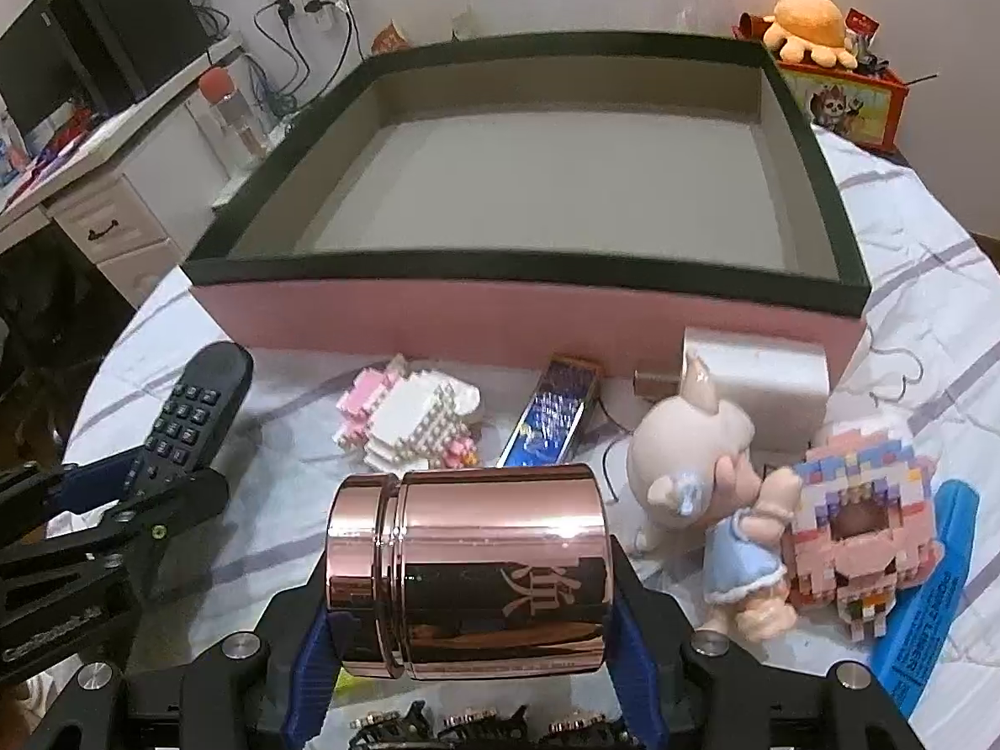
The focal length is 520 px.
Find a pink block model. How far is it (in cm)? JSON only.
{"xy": [860, 522], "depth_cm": 12.0}
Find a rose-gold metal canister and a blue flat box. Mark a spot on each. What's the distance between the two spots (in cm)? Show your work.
Rose-gold metal canister: at (473, 573), depth ≈ 8.8 cm
Blue flat box: at (553, 413), depth ≈ 17.9 cm
Gap across the image ≈ 4.0 cm
Depth gap = 17.9 - 8.8 = 9.1 cm
Distance = sqrt(gap across the image^2 + depth gap^2) = sqrt(4.0^2 + 9.1^2) = 9.9 cm
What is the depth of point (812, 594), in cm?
12.6
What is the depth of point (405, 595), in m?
0.088
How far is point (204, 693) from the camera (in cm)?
6.2
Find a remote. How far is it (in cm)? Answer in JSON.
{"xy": [200, 413], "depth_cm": 18.6}
